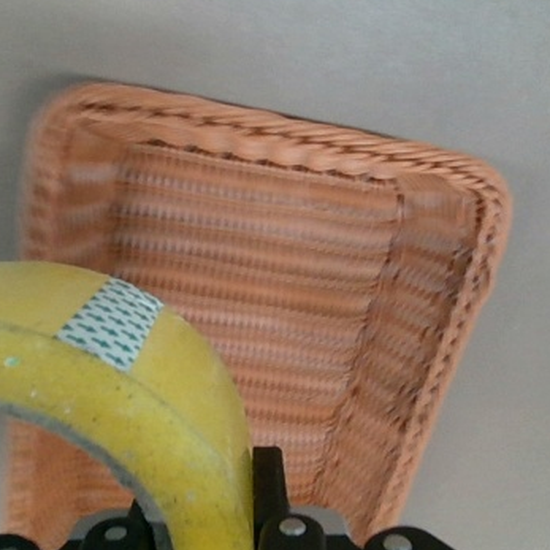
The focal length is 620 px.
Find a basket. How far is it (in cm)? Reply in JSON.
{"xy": [328, 254], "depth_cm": 36.6}
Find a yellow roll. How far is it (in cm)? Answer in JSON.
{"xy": [68, 349], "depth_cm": 10.4}
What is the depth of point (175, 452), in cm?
11.0
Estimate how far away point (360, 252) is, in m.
0.37
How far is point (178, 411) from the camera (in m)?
0.11
